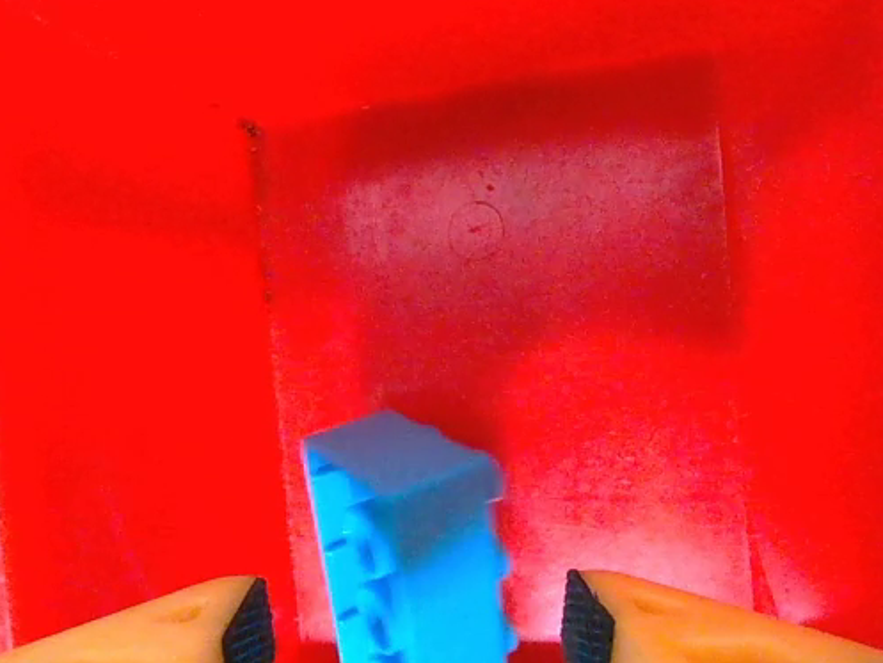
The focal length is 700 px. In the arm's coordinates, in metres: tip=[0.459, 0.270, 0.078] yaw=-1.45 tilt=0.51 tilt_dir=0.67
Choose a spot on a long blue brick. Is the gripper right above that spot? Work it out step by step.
Long blue brick: pixel (413, 630)
Spot straight below the gripper: (449, 560)
Offset right in the image: about -0.005 m
Offset up in the image: about -0.010 m
Image right, in the arm's axes = (cos(yaw), sin(yaw)) = (cos(-1.45), sin(-1.45)) = (0.121, -0.993)
Image up, in the arm's axes = (-sin(yaw), cos(yaw)) = (0.993, 0.121)
Move = offset right * image right + offset up * image up = -0.005 * (0.121, -0.993) + (-0.010) * (0.993, 0.121) = (-0.011, 0.004) m
Target = tip + move = (0.459, 0.270) + (-0.011, 0.004) = (0.448, 0.274) m
Distance to move = sqrt((-0.011)^2 + 0.004^2) = 0.012 m
Lined up (within 0.02 m)? 0.012 < 0.02, so yes
